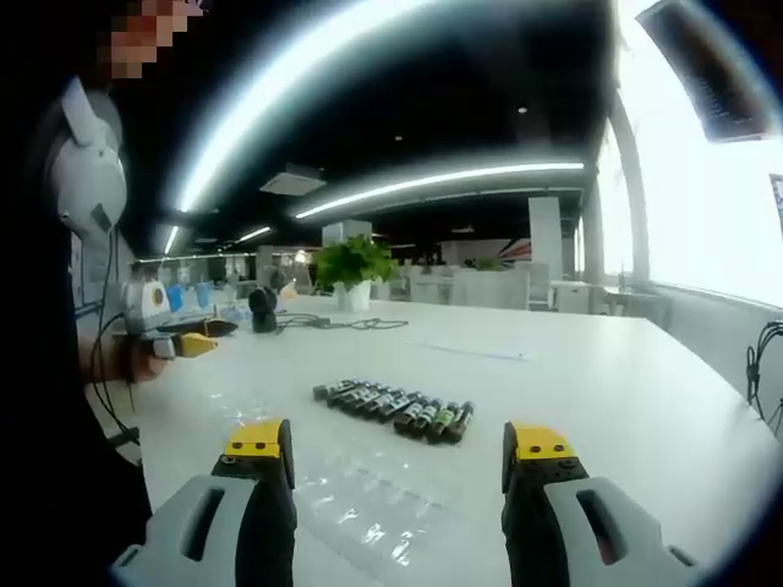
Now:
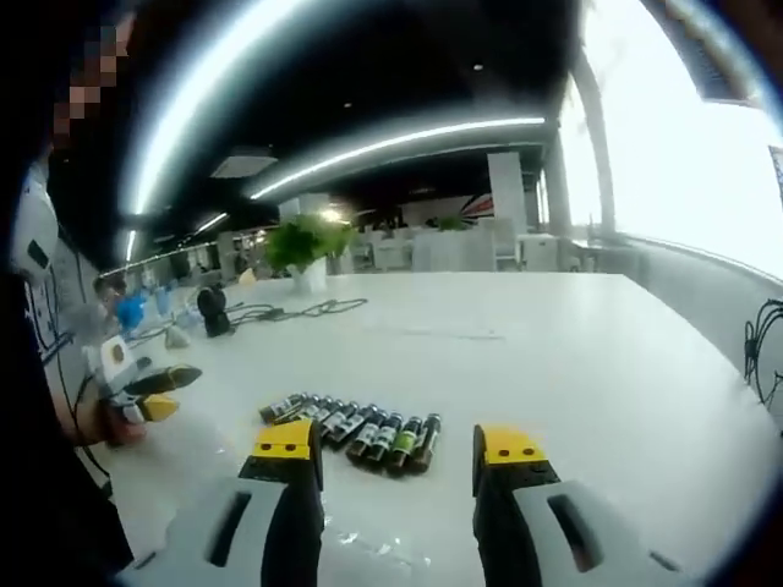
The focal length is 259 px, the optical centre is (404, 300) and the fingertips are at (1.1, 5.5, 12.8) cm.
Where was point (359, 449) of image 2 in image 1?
[406, 420]
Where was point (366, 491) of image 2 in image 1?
[409, 452]
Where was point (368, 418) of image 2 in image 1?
[414, 401]
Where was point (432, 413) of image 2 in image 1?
[467, 401]
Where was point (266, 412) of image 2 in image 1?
[319, 390]
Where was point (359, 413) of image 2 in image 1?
[405, 396]
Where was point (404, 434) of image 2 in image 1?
[444, 412]
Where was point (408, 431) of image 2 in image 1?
[447, 410]
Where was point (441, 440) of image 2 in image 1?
[474, 422]
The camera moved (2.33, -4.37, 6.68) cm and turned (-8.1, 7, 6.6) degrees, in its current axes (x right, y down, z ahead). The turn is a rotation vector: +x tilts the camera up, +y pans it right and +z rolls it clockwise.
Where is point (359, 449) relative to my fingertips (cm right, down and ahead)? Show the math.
In image 1: (406, 420)
Lens distortion: too large to triangulate
Depth by eye ~ 20.6 cm
Right of the camera ~ -4.2 cm
Down from the camera ~ 13.6 cm
From the fingertips = (right, down, depth) - fingertips = (-4.2, 13.6, 20.6) - (1.1, 5.5, 12.8) = (-5.3, 8.1, 7.8) cm
Would the fingertips close on that exact spot? no
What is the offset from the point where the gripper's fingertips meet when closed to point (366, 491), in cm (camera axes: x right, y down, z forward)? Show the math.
In image 1: (409, 452)
Lens distortion: too large to triangulate
Depth by eye ~ 17.2 cm
Right of the camera ~ -3.2 cm
Down from the camera ~ 15.9 cm
From the fingertips = (right, down, depth) - fingertips = (-3.2, 15.9, 17.2) - (1.1, 5.5, 12.8) = (-4.3, 10.4, 4.4) cm
Would the fingertips close on that exact spot? no
